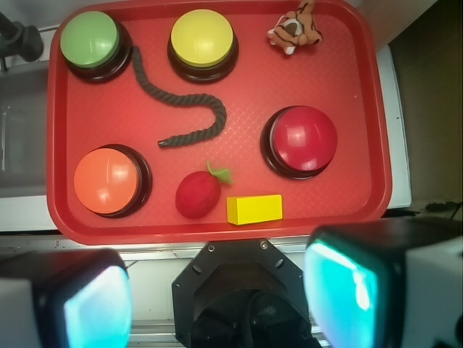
Please check if the red button's width goes beyond 3.8 cm. Return a boolean.
true
